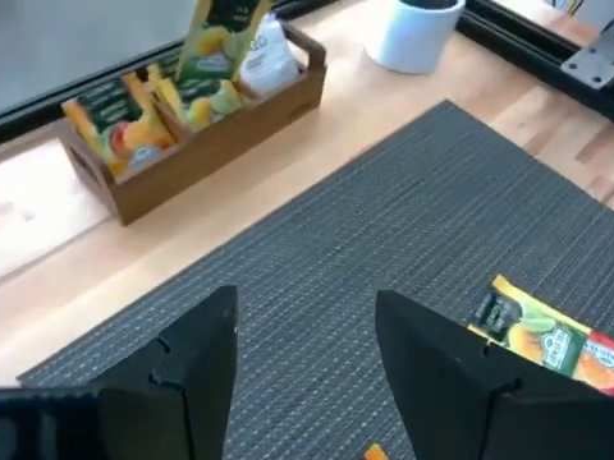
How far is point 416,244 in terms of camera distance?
1.185ft

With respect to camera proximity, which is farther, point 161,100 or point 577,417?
point 161,100

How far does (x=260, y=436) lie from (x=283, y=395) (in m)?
0.03

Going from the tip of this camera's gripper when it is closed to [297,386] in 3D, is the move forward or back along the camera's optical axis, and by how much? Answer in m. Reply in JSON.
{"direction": "forward", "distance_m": 0.172}

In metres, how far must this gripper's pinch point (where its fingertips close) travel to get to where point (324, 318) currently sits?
0.21

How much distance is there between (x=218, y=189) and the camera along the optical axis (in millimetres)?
366

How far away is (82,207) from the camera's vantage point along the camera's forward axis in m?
0.34

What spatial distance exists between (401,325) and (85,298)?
0.28m

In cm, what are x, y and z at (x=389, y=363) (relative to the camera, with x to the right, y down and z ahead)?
(1.9, 3.1, 9.8)

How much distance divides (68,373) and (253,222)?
0.581ft

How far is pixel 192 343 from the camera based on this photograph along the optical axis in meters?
0.07

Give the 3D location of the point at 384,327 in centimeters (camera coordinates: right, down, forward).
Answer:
(1.8, 2.4, 10.2)

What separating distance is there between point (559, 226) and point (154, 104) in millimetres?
378

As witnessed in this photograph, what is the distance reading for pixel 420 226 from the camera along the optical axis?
14.67 inches

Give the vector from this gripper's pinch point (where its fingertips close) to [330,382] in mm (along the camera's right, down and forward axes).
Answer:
(14, 85, 176)

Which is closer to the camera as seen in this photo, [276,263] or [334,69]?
[276,263]

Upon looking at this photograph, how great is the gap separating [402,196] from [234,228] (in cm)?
15.7

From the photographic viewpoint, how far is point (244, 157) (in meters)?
0.39

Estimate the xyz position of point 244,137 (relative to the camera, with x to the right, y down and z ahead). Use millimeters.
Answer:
(-57, -85, 378)

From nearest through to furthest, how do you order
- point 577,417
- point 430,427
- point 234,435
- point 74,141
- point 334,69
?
point 577,417 < point 430,427 < point 234,435 < point 74,141 < point 334,69

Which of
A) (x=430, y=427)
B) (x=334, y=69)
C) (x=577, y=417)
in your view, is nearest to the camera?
(x=577, y=417)

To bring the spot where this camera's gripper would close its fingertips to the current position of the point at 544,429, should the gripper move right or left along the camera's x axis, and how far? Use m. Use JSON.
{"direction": "right", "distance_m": 0.028}

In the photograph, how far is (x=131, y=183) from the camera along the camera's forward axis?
1.010ft

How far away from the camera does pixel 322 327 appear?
30.8cm

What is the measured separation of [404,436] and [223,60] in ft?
1.03

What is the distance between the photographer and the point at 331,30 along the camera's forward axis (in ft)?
1.75

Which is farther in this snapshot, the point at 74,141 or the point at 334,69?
the point at 334,69
